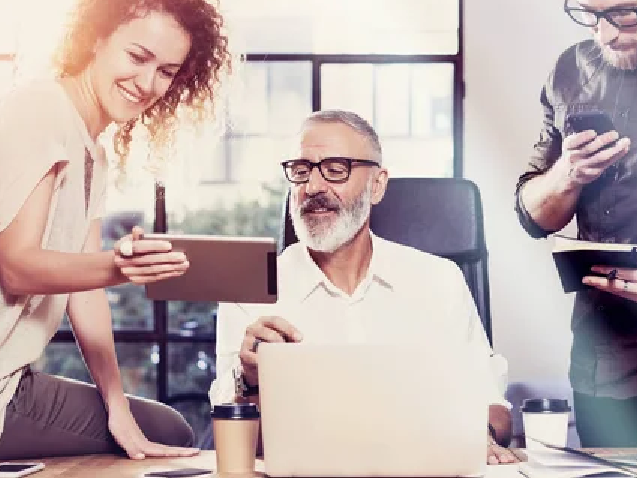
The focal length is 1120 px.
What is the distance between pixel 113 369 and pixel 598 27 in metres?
1.30

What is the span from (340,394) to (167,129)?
1.15 metres

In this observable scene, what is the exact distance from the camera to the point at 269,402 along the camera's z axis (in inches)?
66.3

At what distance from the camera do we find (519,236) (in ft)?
14.4

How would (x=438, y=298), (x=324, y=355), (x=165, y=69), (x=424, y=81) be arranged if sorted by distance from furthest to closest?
1. (x=424, y=81)
2. (x=438, y=298)
3. (x=165, y=69)
4. (x=324, y=355)

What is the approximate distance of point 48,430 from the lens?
7.02 ft

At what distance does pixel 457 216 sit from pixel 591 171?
18.7 inches

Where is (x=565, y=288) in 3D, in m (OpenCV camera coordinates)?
(0.51, 0.10, 2.30)

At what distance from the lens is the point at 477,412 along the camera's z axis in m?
1.67

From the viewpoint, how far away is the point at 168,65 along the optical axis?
2352 millimetres

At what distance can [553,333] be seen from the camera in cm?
436

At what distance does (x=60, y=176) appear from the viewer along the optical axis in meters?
2.13

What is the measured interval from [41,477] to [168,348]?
297 cm

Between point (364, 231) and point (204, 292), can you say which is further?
point (364, 231)

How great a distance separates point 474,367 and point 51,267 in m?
0.77

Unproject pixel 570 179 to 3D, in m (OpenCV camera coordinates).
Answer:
(0.56, -0.13, 2.47)

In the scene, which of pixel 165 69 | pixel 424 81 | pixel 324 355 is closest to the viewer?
pixel 324 355

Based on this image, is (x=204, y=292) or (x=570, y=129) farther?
(x=570, y=129)

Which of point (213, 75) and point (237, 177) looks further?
point (237, 177)

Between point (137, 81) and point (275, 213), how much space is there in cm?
245

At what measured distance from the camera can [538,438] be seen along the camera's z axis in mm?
1941

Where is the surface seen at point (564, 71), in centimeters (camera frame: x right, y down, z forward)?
(60, -41, 274)

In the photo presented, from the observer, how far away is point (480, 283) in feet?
9.20
